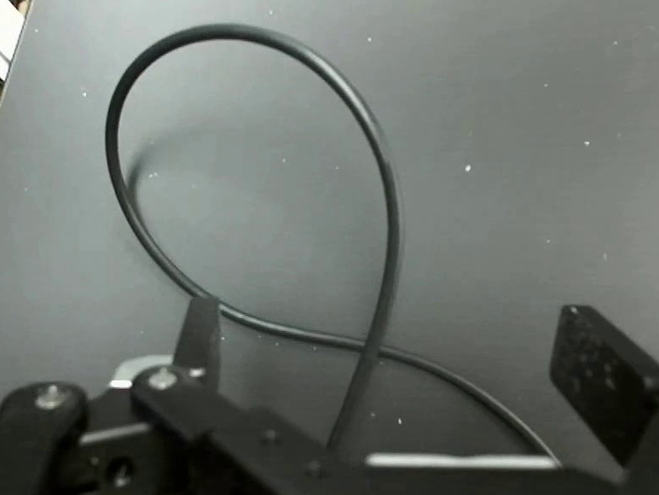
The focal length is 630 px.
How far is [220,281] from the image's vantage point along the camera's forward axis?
279mm

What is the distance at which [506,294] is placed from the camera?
30.3 centimetres

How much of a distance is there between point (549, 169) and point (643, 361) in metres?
0.19

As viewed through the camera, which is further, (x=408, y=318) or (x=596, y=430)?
(x=408, y=318)

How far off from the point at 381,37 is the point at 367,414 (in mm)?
174

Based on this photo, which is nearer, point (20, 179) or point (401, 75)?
point (20, 179)

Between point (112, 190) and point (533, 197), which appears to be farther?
point (533, 197)

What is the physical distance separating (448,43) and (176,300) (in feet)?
0.57

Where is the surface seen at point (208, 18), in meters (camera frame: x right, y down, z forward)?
(-0.054, -0.103, 0.278)

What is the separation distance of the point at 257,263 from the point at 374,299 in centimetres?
5.7

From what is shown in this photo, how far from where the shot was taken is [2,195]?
0.26 metres

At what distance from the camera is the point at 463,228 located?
0.982 ft

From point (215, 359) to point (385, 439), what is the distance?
17.5 cm

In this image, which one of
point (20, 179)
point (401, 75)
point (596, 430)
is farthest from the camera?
point (401, 75)

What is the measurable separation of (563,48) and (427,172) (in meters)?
0.09

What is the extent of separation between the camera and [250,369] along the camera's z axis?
0.28 m

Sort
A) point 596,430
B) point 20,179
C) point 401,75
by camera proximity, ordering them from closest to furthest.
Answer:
1. point 596,430
2. point 20,179
3. point 401,75

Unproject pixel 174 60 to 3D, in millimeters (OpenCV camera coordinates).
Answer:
(-69, -84, 275)

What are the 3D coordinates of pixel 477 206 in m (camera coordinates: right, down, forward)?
(0.069, -0.019, 0.301)

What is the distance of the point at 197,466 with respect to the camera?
0.311 ft

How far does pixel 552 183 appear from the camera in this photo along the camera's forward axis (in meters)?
0.31

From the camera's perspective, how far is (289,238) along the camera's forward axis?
11.20 inches

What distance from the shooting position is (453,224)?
299mm
